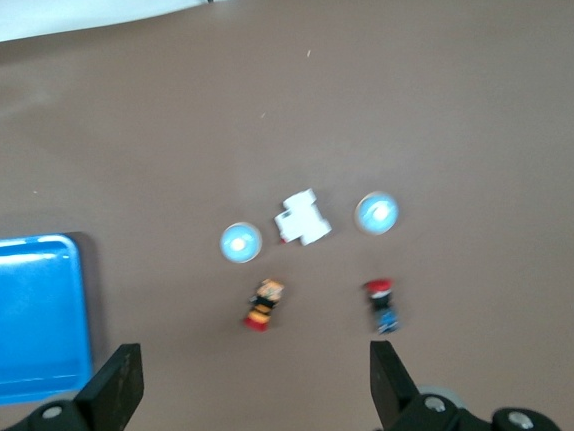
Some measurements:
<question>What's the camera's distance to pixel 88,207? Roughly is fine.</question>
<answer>Approximately 64 cm</answer>
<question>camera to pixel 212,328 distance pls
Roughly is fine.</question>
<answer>Approximately 64 cm</answer>
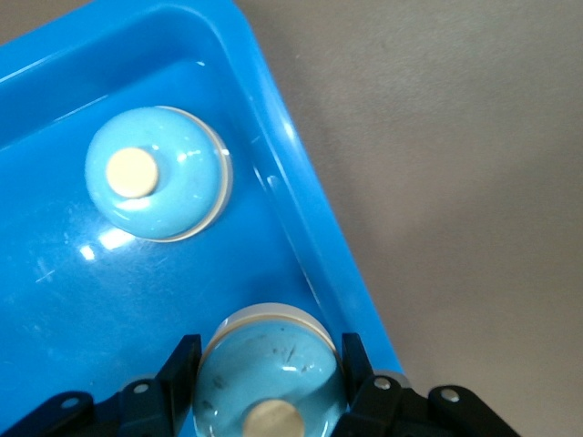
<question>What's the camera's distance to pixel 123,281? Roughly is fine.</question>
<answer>Approximately 19 cm</answer>
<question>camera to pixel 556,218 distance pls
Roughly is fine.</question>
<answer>Approximately 19 cm</answer>
